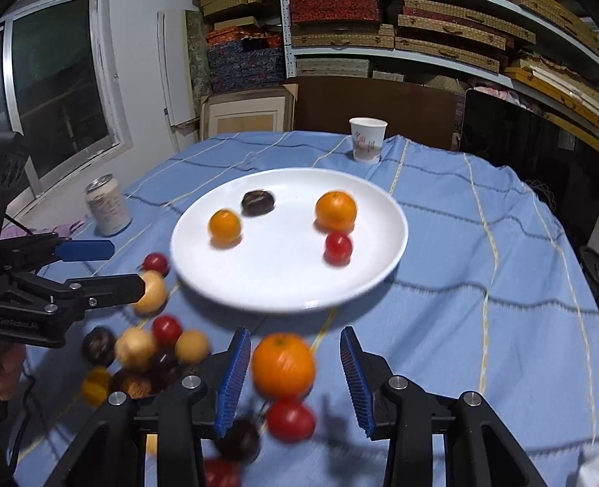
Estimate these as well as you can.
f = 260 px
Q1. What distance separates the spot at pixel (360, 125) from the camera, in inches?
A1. 17.2 inches.

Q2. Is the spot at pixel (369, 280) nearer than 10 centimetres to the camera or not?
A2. No.

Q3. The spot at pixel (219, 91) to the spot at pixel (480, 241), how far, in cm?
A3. 175.0 centimetres.

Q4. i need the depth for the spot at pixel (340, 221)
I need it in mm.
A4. 276 millimetres.

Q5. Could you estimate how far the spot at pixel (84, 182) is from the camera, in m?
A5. 0.951 metres.

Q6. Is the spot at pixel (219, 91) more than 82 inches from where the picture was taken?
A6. No.

